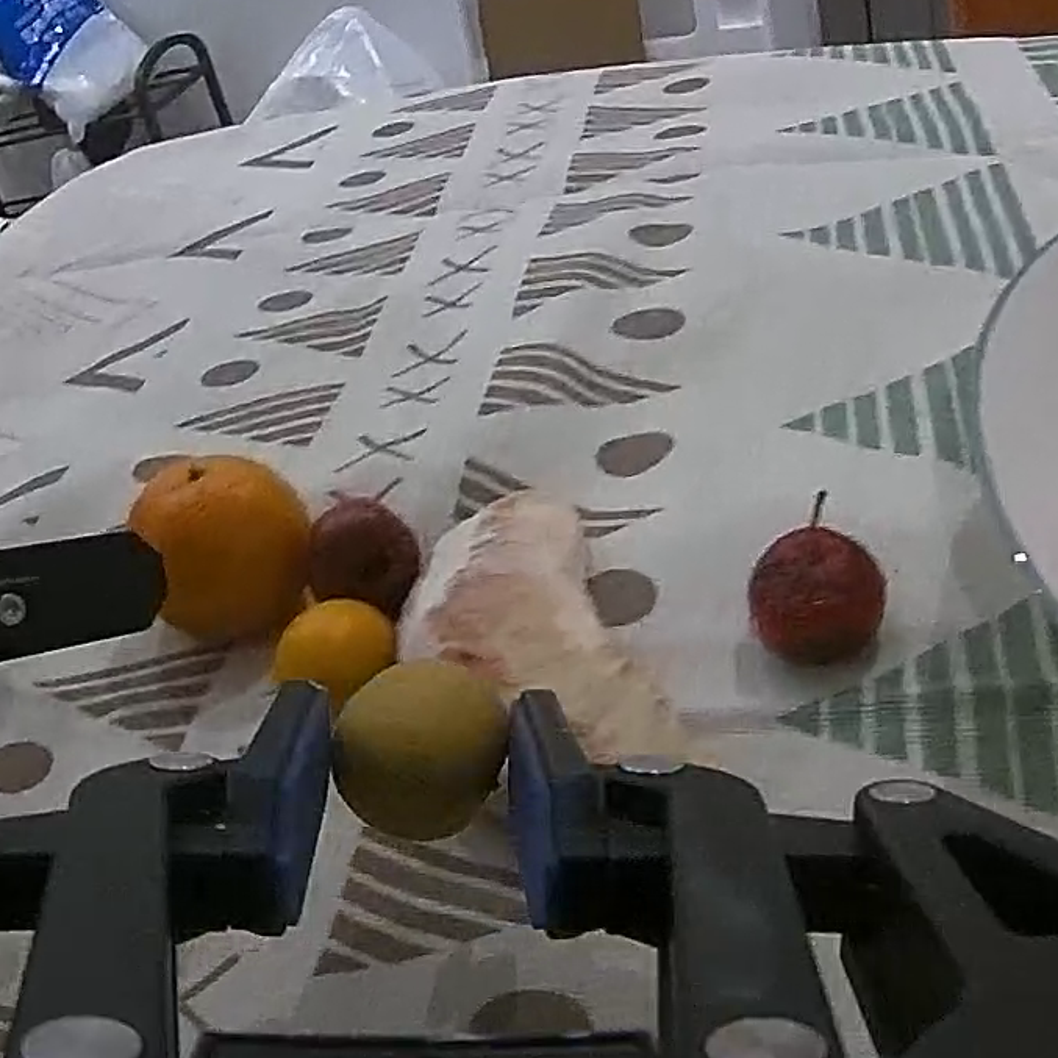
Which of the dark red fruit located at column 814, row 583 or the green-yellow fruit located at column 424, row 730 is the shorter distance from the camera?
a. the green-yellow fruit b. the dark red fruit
a.
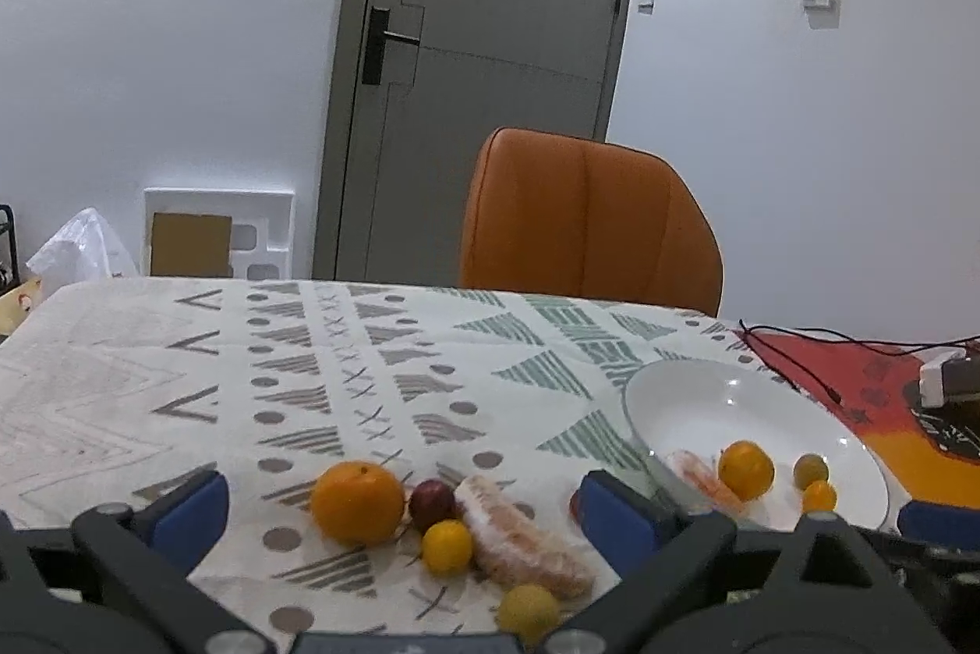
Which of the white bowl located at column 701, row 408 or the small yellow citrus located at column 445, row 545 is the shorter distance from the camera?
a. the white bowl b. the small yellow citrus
b.
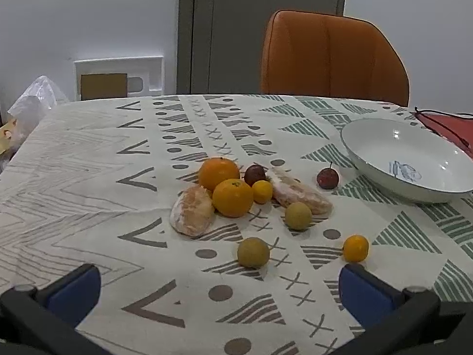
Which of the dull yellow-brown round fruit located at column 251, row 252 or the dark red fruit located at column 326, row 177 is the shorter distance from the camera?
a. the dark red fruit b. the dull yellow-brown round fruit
b.
